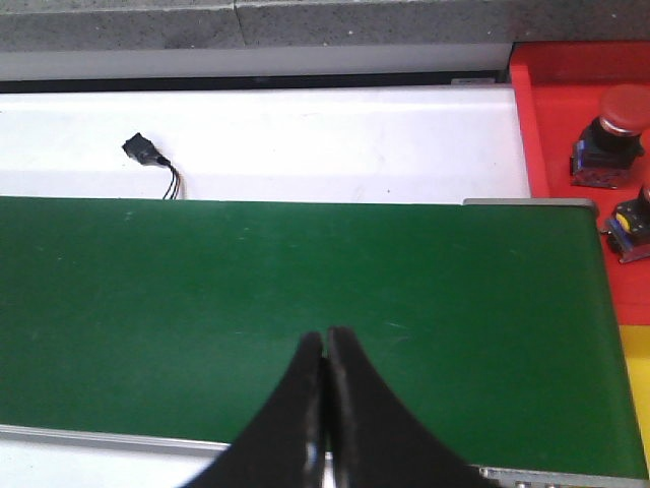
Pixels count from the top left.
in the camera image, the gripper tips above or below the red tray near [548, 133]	below
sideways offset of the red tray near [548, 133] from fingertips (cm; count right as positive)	18.2
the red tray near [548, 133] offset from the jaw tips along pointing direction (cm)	30.6
